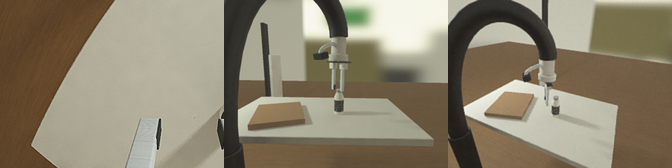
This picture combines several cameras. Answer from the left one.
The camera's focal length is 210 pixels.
Question: Estimate how far from the lens the spot at pixel column 26, row 11 is.
Answer: 1.042 m

Question: I'd like the distance from the camera to the spot at pixel column 24, row 154.
Answer: 1.490 m

Question: Identify whichever of the spot at pixel column 59, row 76 and the spot at pixel column 114, row 4 lies farther from the camera.
Answer: the spot at pixel column 59, row 76

